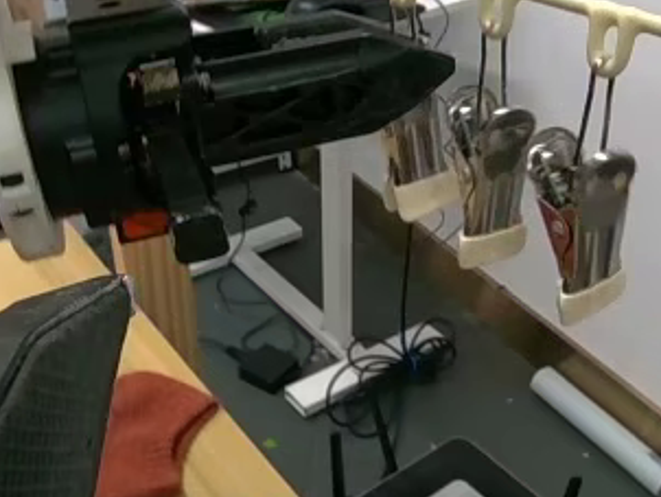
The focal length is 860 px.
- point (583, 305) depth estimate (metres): 0.233
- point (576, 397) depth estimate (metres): 1.293
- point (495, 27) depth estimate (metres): 0.218
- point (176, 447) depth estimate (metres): 0.430
